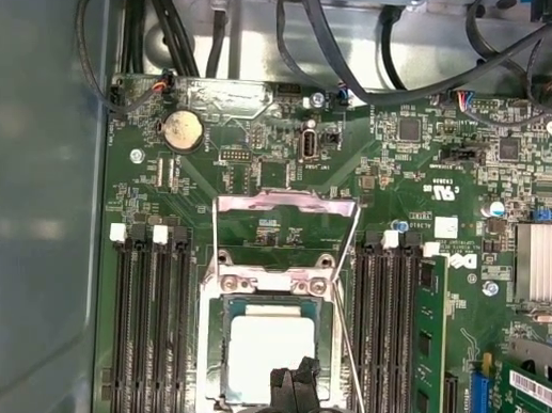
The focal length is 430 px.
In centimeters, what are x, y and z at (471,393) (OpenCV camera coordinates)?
(10.7, 10.3, 23.1)

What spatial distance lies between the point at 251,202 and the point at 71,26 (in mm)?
112

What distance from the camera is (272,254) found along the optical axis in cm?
22.5

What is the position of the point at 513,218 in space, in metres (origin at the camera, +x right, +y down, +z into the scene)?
(0.133, 0.007, 0.238)

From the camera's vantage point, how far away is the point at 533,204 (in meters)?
0.240

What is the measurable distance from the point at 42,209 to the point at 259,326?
0.116 m

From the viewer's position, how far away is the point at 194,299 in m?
0.219

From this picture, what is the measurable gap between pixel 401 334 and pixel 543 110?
0.482ft

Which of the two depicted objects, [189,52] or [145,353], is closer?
[145,353]

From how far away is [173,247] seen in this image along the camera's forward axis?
21.5 centimetres

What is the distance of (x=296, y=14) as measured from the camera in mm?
247

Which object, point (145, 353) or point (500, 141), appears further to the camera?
point (500, 141)

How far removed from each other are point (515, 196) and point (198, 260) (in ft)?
0.589

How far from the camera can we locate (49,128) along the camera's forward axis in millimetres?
160

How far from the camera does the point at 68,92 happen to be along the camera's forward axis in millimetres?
176

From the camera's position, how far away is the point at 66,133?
0.176 meters

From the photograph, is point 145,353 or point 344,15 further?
point 344,15

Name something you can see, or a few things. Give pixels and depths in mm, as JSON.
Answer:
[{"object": "motherboard socket", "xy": [213, 371], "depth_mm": 218}, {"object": "green stick", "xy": [428, 323], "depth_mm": 211}, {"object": "cpu", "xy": [270, 350], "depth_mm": 215}]
